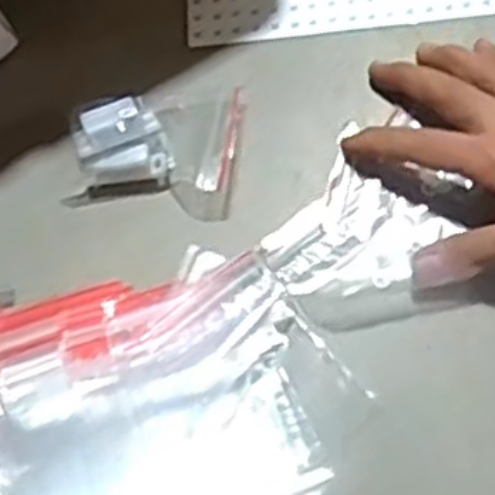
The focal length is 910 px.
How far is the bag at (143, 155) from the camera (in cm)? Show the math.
Opposite edges: (72, 141), (240, 141)
Actual size ≈ 9.3 cm
Size in the image = 240 − 72 = 168 px
Distance = focal length × actual size ÷ size in the image = 910 × 9.3 ÷ 168 = 50.4 cm
